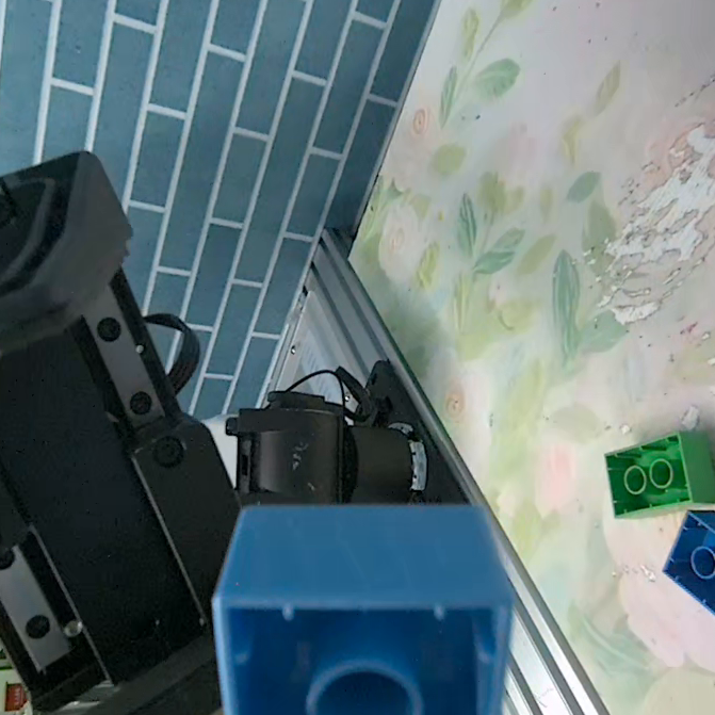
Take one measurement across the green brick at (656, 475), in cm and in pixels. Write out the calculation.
Physical size ≈ 5.1 cm
Endpoints: (609, 484), (713, 465)
Apparent size = √((713 - 609)² + (484 - 465)²) = 106 px
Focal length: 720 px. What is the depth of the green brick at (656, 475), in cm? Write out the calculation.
Distance = focal length · physical size / apparent size = 720 · 5.1 / 106 = 34.6 cm
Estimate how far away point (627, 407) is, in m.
0.40
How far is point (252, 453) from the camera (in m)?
0.50
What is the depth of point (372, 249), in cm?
67.6
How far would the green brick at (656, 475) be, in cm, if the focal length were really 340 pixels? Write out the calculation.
Distance = focal length · physical size / apparent size = 340 · 5.1 / 106 = 16.4 cm
